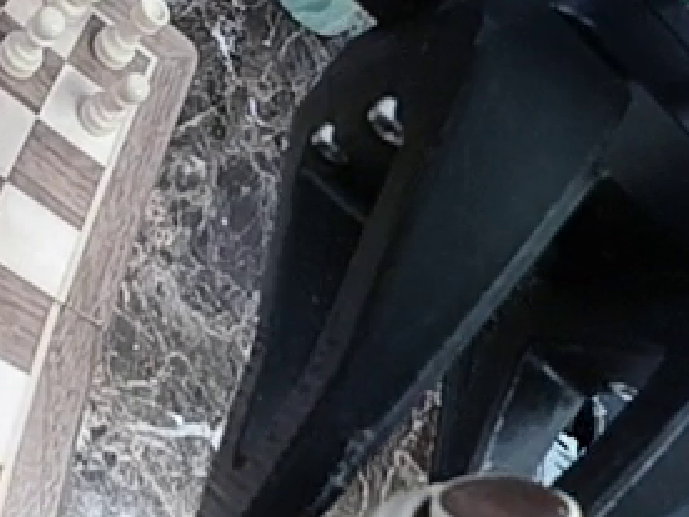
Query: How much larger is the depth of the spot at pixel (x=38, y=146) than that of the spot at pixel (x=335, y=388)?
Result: 0.180 m
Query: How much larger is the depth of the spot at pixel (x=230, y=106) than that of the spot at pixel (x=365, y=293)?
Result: 0.315 m
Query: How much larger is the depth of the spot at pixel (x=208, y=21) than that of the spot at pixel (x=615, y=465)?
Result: 0.319 m
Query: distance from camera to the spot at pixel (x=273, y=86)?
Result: 0.446 m
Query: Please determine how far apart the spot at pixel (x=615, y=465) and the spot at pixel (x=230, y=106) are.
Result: 0.333 m
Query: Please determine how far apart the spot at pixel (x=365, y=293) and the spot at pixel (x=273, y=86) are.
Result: 0.364 m
